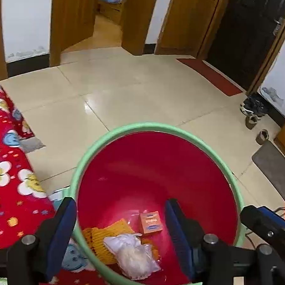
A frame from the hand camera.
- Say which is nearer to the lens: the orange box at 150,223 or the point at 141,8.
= orange box at 150,223
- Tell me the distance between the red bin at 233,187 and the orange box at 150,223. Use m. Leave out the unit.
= 0.214
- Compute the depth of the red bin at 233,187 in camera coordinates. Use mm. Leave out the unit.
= 265
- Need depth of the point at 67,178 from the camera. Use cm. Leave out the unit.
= 79.2
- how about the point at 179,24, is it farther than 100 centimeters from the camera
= Yes
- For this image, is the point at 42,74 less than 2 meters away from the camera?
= Yes
